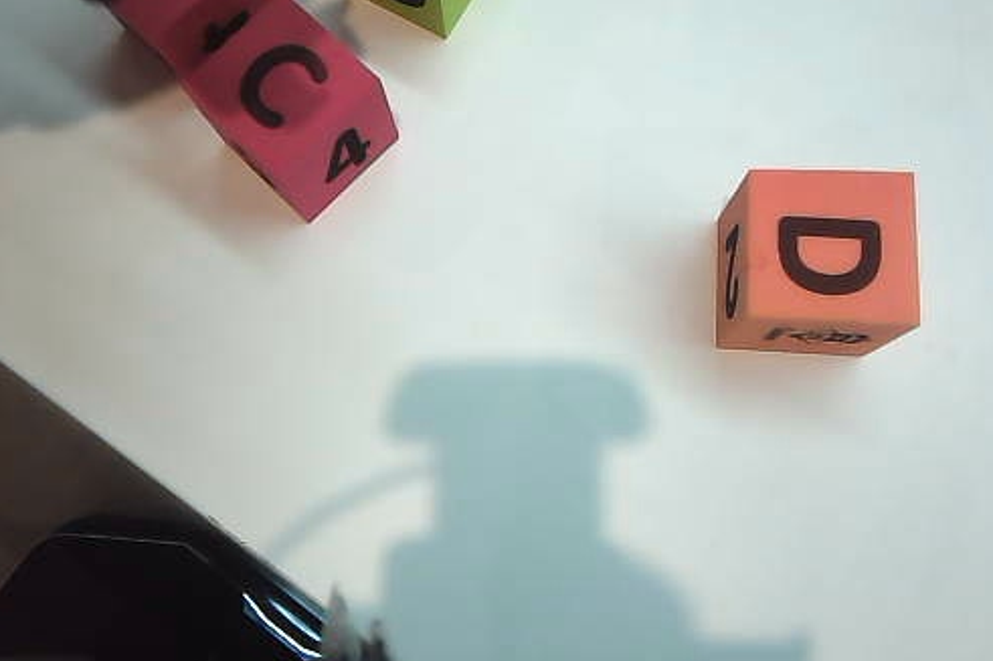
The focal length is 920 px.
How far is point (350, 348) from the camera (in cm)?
34.8
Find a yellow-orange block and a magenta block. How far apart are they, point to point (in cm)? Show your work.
Yellow-orange block: pixel (820, 265), depth ≈ 28.9 cm
Magenta block: pixel (294, 102), depth ≈ 31.8 cm
Gap in the image plane ≈ 17.9 cm
Depth gap = 31.8 - 28.9 = 2.9 cm
Distance = √(gap in the image plane² + depth gap²) = √(17.9² + 2.9²) = 18.1 cm
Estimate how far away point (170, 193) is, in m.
0.37
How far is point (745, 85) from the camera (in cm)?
35.9
